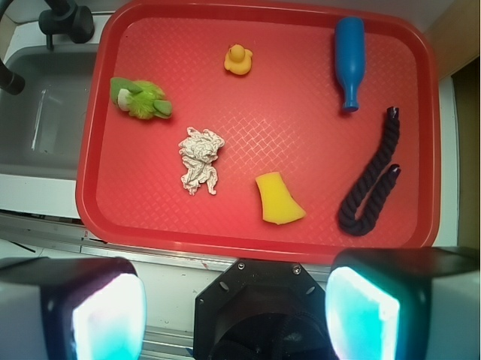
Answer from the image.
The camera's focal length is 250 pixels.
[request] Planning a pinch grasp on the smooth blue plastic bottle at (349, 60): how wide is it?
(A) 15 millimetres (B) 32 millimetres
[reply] B
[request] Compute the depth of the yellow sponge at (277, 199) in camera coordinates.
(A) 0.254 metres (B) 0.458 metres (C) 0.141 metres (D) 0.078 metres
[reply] A
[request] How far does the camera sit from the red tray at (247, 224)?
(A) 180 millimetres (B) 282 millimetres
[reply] B
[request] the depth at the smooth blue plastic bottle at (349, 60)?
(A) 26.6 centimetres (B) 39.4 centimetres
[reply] A
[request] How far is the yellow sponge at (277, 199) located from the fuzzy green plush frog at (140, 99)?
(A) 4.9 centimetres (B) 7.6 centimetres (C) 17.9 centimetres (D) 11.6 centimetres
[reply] C
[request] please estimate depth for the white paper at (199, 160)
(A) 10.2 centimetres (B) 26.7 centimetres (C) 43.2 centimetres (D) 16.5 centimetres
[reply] B
